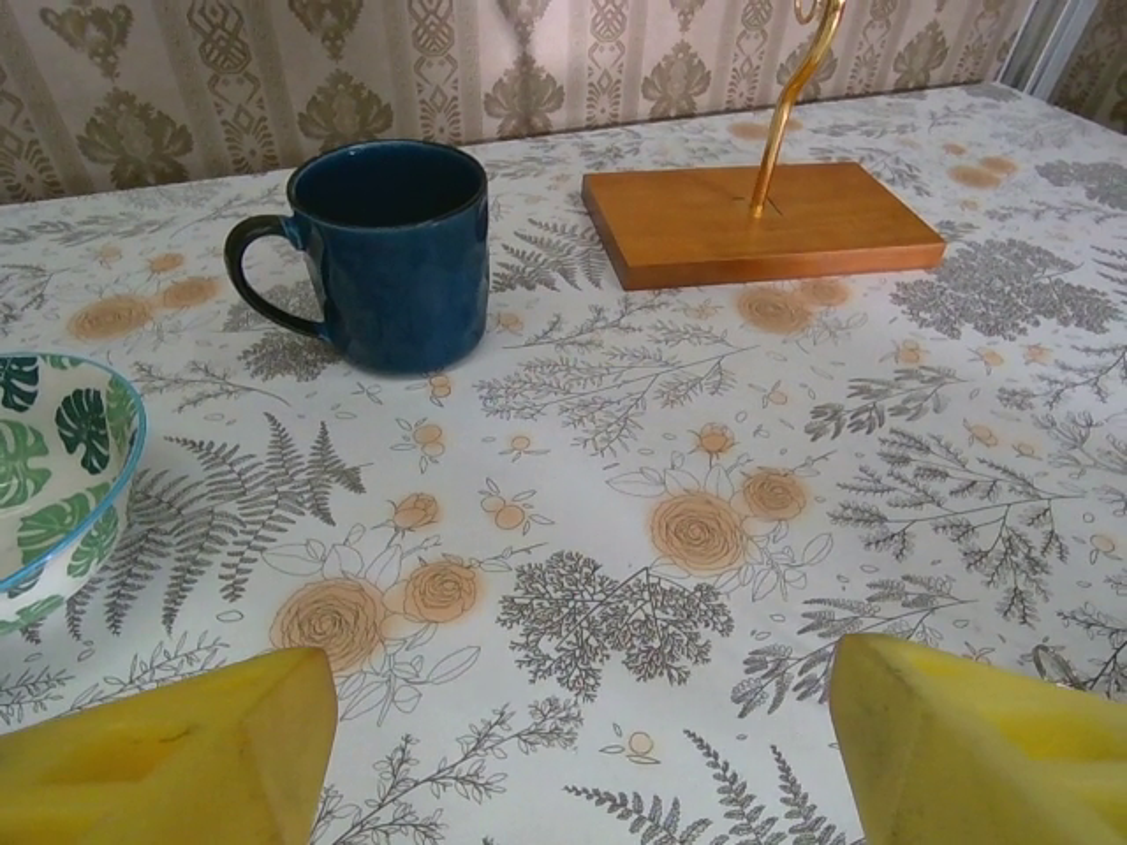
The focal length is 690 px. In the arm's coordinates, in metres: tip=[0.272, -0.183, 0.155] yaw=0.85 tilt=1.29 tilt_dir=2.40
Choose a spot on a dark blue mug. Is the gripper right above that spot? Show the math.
Dark blue mug: at (391, 249)
Going straight down, the gripper lands: below the picture
Offset right in the picture: about -0.072 m
Offset up in the picture: about 0.212 m
Picture right, in the arm's axes = (cos(yaw), sin(yaw)) = (cos(0.85), sin(0.85)) = (0.660, 0.751)
Picture up, in the arm's axes = (-sin(yaw), cos(yaw)) = (-0.751, 0.660)
Move = offset right * picture right + offset up * picture up = -0.072 * (0.660, 0.751) + 0.212 * (-0.751, 0.660) = (-0.207, 0.086) m
Goal = tip + move = (0.272, -0.183) + (-0.207, 0.086) = (0.065, -0.097) m
Distance to move = sqrt((-0.207)^2 + 0.086^2) = 0.224 m
Lined up (within 0.02 m)? 0.224 >= 0.02, so no
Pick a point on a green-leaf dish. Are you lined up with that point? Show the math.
Green-leaf dish: at (36, 474)
Going straight down, the gripper lands: below the picture
Offset right in the picture: about -0.208 m
Offset up in the picture: about 0.142 m
Picture right, in the arm's axes = (cos(yaw), sin(yaw)) = (cos(0.85), sin(0.85)) = (0.660, 0.751)
Picture up, in the arm's axes = (-sin(yaw), cos(yaw)) = (-0.751, 0.660)
Move = offset right * picture right + offset up * picture up = -0.208 * (0.660, 0.751) + 0.142 * (-0.751, 0.660) = (-0.244, -0.062) m
Goal = tip + move = (0.272, -0.183) + (-0.244, -0.062) = (0.028, -0.245) m
Distance to move = sqrt((-0.244)^2 + (-0.062)^2) = 0.252 m
Lined up (within 0.02 m)? 0.252 >= 0.02, so no
